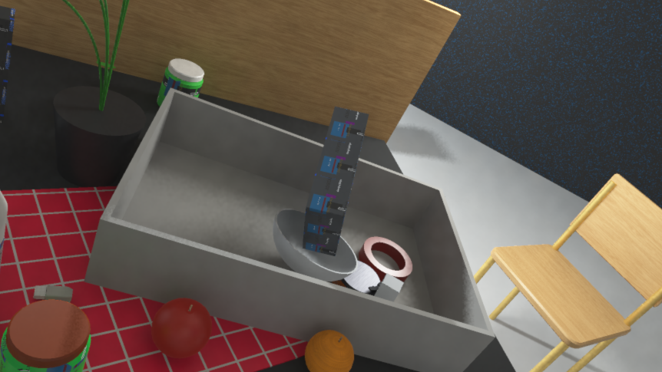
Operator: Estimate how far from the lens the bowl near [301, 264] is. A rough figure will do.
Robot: 81 centimeters
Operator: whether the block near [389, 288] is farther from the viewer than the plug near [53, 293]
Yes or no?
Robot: yes
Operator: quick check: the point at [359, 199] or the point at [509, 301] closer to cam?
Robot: the point at [359, 199]
